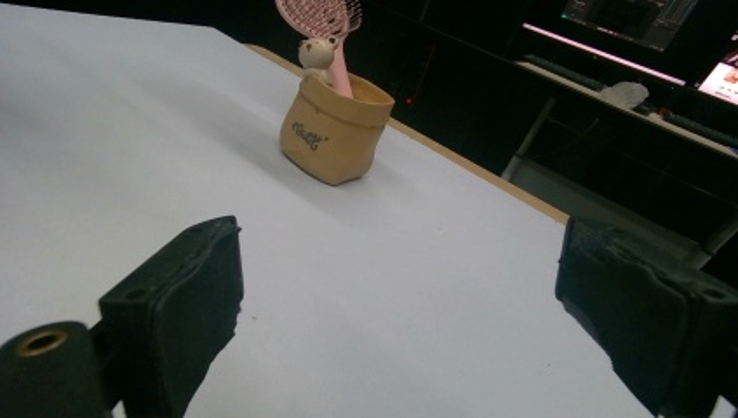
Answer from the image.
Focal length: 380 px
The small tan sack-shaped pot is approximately 74 mm in width.
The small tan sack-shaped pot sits 293 mm from the camera.
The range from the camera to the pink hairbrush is 314 mm.
